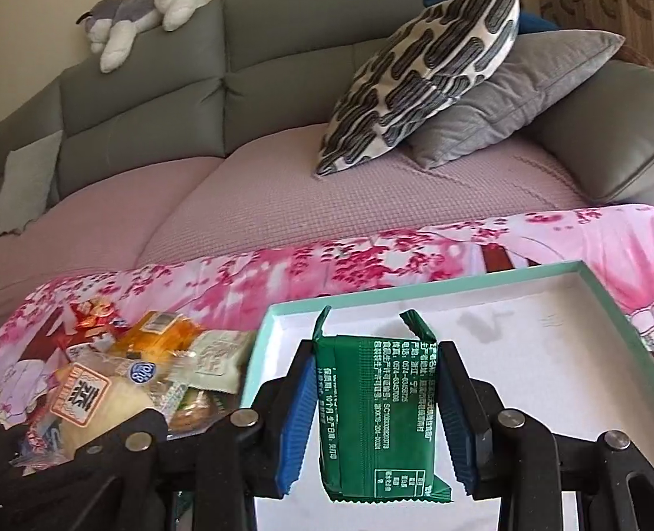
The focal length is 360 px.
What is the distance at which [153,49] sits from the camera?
3.036 ft

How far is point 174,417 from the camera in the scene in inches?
9.77

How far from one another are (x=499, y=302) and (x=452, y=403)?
0.240 metres

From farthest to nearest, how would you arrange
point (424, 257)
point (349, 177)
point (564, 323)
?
point (349, 177) → point (424, 257) → point (564, 323)

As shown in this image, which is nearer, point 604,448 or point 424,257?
point 604,448

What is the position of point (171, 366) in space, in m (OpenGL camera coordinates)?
(-0.134, -0.085, -0.280)

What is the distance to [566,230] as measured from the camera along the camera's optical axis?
1.124 feet

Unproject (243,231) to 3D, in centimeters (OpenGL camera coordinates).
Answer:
(-12.1, 4.8, -51.3)

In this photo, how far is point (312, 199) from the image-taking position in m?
0.519

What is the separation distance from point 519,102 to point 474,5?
0.170 meters

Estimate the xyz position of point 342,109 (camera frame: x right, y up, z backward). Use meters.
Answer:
(0.021, 0.257, -0.559)

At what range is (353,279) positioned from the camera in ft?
1.200

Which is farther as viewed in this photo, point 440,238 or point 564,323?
point 440,238

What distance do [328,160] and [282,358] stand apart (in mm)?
353

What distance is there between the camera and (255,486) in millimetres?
68

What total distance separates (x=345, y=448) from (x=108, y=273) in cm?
53.8

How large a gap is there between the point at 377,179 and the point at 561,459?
1.596 feet

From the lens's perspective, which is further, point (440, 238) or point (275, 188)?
point (275, 188)

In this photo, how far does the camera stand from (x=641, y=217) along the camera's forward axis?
1.071 feet

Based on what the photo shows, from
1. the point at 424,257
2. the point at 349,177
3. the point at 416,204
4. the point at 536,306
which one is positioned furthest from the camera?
the point at 349,177

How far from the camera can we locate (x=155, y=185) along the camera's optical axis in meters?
0.835

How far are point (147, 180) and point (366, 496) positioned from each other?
962 mm

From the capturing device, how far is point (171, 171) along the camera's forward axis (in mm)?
894
